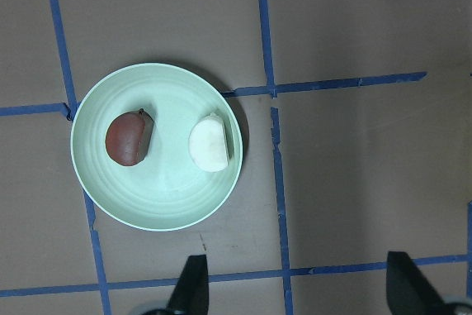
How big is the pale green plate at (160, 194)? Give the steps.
True span ≈ 19.8 cm
Edge pixels: (71, 147), (242, 147)
Span in the image = 242 - 71 = 171 px
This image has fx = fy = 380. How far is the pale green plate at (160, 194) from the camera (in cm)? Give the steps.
Distance = focal length · true span / span in the image = 380 · 19.8 / 171 = 44.0 cm
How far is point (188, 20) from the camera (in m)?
0.444
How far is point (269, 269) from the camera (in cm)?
49.8
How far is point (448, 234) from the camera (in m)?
0.489
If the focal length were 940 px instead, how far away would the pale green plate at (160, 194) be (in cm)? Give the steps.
Distance = focal length · true span / span in the image = 940 · 19.8 / 171 = 108.8 cm
